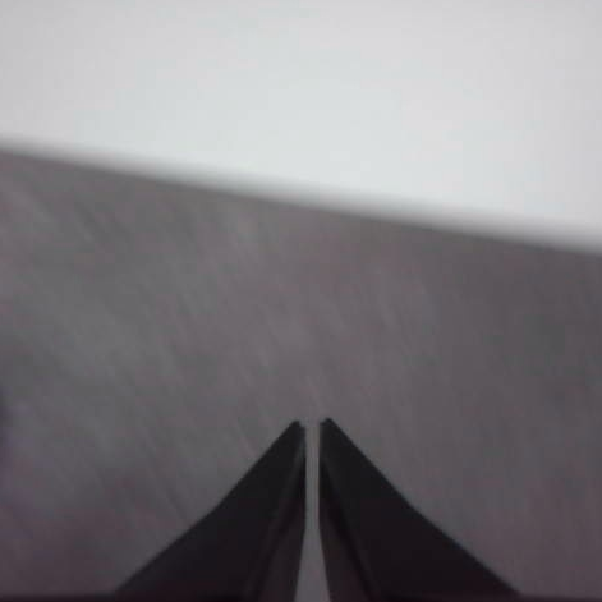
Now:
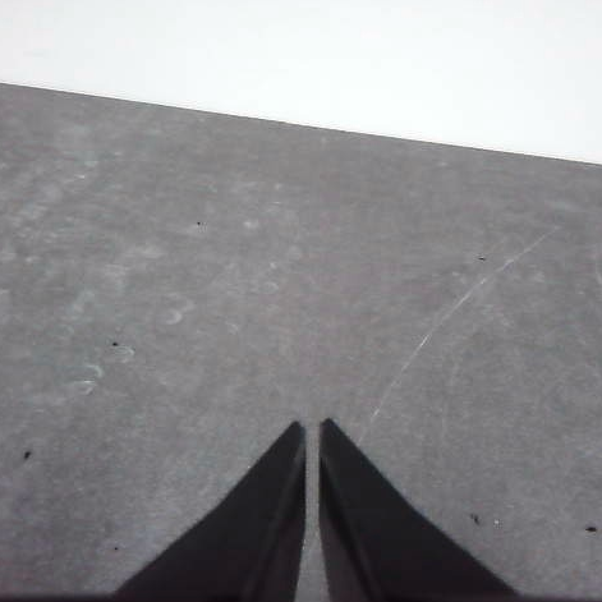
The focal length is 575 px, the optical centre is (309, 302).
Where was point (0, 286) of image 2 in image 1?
[176, 359]
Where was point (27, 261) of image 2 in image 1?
[199, 336]
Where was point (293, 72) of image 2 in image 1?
[444, 165]
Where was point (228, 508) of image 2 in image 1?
on the gripper
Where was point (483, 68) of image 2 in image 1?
out of view
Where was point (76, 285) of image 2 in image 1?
[237, 363]
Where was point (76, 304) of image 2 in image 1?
[236, 381]
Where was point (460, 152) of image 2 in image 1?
out of view
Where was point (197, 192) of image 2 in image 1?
[345, 278]
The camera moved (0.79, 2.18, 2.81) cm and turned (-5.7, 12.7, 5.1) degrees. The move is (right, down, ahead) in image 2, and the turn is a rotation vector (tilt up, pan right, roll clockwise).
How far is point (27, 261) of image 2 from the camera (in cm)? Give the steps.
In image 1: (199, 336)
Lens distortion: small
Without the rotation = (199, 336) rotated by (5.7, -12.7, -5.1) degrees = (60, 295)
Parallax in y = 295 - 261 = 34 px
Pixels from centre = 295 - 302 = -7 px
Depth = (focal length * move down - pixels from centre * move ahead) / parallax = (575 * 2.18 - (-7) * 2.81) / 34 = (1253.5 - (-19.67)) / 34 = 1273.17 / 34 = 37.4 cm
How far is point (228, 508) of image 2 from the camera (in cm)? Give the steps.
In image 1: it moves with the camera, so can't triangulate
Depth by eye ≈ 8.6 cm
